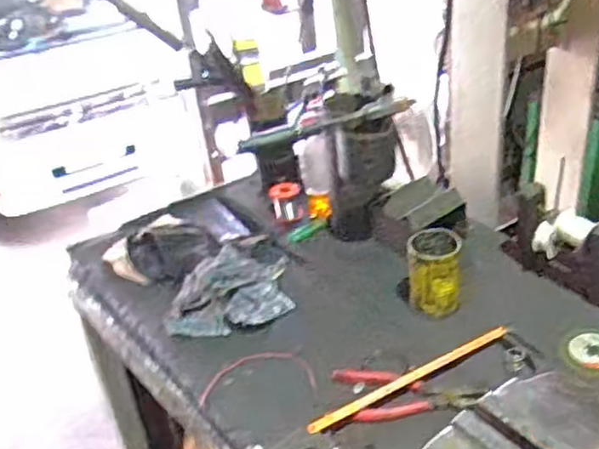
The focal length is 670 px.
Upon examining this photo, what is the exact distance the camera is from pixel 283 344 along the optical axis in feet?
3.154

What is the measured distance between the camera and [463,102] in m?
1.314

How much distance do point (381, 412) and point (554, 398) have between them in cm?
37.0

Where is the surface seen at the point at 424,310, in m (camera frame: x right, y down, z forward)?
(0.184, 0.128, 0.970)

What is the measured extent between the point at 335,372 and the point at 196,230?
42.2 centimetres

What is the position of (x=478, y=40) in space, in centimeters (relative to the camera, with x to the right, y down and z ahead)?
(33.8, -34.8, 124.3)

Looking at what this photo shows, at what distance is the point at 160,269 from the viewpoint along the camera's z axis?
46.02 inches

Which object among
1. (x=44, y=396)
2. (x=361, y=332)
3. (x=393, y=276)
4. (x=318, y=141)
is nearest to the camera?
(x=361, y=332)

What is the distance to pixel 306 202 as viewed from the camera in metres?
1.265

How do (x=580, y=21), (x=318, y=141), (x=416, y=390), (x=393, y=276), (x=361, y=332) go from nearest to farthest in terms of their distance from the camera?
(x=416, y=390), (x=361, y=332), (x=393, y=276), (x=318, y=141), (x=580, y=21)

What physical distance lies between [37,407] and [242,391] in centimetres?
138.8

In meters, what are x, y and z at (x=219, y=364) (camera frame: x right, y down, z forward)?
(-0.106, 0.195, 0.952)

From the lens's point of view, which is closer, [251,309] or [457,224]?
[251,309]

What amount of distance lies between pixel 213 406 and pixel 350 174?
1.320 feet

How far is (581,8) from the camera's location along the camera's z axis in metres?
1.367

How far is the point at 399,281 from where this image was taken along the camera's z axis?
1065mm

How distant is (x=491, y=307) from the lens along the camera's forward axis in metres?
0.973

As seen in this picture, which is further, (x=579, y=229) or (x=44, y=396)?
(x=44, y=396)

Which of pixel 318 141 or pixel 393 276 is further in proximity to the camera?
pixel 318 141

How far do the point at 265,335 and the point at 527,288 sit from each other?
412mm

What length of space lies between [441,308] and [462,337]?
0.054 metres

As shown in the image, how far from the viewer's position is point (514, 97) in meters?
1.516

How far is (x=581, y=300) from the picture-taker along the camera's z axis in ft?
3.163
